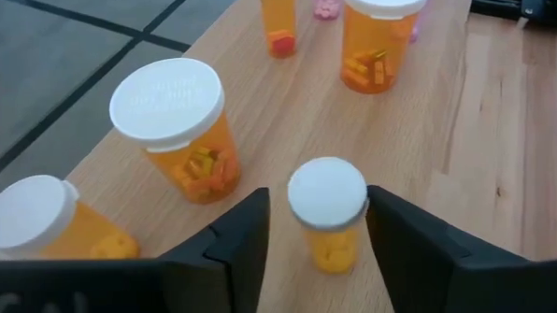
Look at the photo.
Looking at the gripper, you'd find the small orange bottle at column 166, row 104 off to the left in this shot.
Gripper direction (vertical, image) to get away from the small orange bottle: down.
